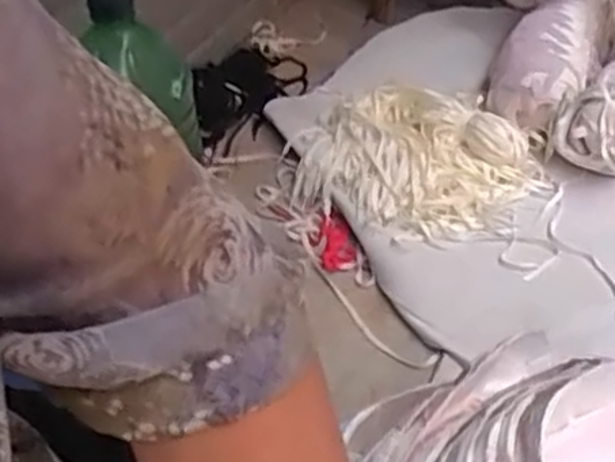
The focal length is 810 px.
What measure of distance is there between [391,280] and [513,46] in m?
0.46

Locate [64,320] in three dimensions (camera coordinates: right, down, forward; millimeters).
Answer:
(-76, 28, 269)

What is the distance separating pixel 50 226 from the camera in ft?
0.81

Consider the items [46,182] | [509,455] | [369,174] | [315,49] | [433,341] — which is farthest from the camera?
[315,49]

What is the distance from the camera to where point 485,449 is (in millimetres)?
534

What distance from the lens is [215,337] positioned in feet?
0.88

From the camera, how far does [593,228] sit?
1097mm

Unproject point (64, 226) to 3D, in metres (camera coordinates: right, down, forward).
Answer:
(-0.070, -0.001, 0.248)

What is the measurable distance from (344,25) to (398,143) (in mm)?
546

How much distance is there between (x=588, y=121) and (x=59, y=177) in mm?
1009

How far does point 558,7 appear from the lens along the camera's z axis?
125.6 centimetres

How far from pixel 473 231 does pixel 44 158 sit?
91.2 cm

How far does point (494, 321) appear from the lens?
38.51 inches

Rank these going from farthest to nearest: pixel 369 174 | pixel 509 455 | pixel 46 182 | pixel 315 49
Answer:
pixel 315 49
pixel 369 174
pixel 509 455
pixel 46 182

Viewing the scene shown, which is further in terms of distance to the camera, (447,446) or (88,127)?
(447,446)

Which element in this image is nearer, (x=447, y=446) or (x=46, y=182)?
(x=46, y=182)

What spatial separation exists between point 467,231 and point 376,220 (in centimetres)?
12.8

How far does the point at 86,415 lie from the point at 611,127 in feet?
3.27

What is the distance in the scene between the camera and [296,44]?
1481 millimetres

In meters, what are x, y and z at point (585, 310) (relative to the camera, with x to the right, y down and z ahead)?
(0.349, 0.100, 0.979)

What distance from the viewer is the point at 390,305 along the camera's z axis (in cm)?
103.0

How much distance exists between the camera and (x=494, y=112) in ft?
3.91
